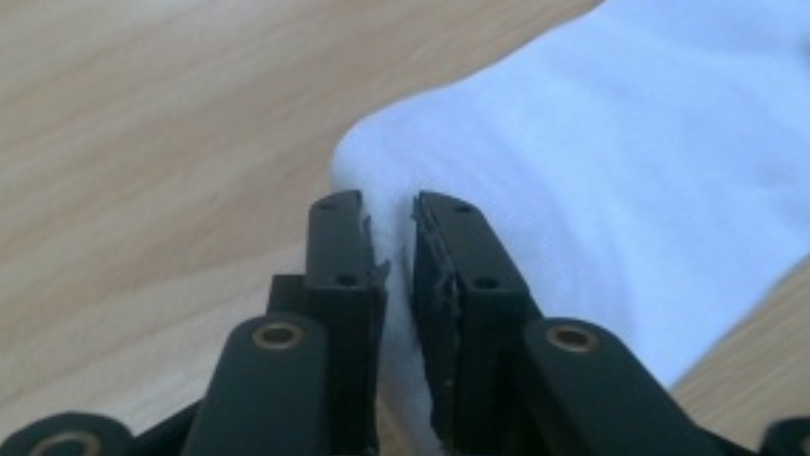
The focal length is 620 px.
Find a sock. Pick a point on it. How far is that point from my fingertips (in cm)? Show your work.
Where the fingertips would meet: pixel (403, 271), depth ≈ 11.2 cm
Sock: pixel (666, 160), depth ≈ 14.4 cm
Ahead = object depth − fingertip depth = 14.4 − 11.2 = 3.2 cm
Right of the fingertips ≈ 6.5 cm
Down from the fingertips ≈ -2.6 cm
Total distance = √(ahead² + right² + down²) = √(3.2² + 6.5² + (-2.6)²) = 7.7 cm
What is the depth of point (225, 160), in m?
0.15
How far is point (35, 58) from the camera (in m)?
0.17
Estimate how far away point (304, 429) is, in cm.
6.2
